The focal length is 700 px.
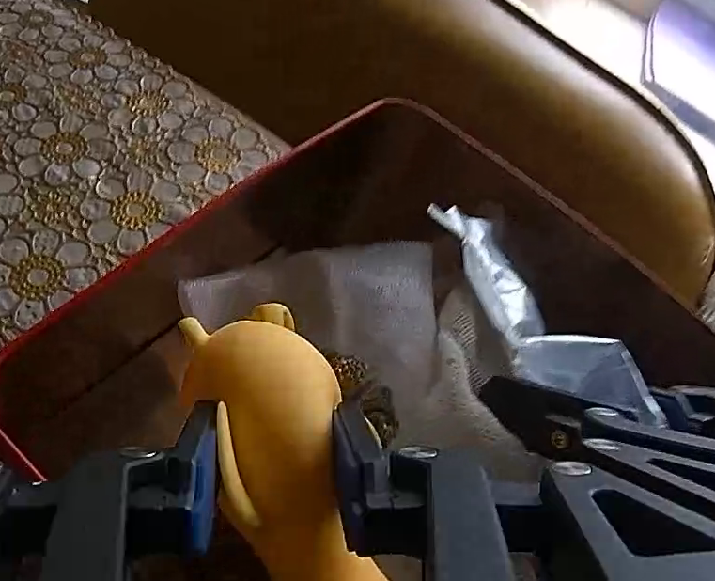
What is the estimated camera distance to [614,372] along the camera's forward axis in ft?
0.602

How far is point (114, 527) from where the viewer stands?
7.7cm

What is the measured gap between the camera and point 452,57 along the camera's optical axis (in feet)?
1.675

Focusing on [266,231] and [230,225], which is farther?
[266,231]

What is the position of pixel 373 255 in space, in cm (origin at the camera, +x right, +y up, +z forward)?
(0.5, 1.1, 22.2)

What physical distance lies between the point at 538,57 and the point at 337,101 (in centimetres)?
16.6

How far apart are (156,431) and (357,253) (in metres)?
0.083

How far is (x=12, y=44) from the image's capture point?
30.0 centimetres

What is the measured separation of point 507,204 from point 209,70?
1.399 feet

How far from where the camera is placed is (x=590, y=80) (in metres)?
0.529

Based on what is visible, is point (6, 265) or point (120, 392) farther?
point (6, 265)

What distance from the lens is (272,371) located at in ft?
0.467

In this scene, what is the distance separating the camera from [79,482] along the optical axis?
0.290ft

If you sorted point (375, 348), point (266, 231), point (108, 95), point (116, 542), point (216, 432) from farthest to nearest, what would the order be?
1. point (108, 95)
2. point (266, 231)
3. point (375, 348)
4. point (216, 432)
5. point (116, 542)

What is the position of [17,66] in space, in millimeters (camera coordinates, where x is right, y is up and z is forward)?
(-159, 106, 293)

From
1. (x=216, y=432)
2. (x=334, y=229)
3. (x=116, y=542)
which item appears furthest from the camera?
(x=334, y=229)

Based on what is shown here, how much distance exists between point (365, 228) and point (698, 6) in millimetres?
2186

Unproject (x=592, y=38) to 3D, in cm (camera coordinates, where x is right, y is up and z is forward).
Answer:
(66.7, 68.4, 179.0)

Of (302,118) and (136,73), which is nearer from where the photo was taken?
(136,73)

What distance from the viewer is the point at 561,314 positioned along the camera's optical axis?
0.794ft

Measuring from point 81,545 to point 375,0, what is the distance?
0.506 m

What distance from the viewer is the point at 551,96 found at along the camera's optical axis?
51.3 centimetres

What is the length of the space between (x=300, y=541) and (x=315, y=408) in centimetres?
2.7
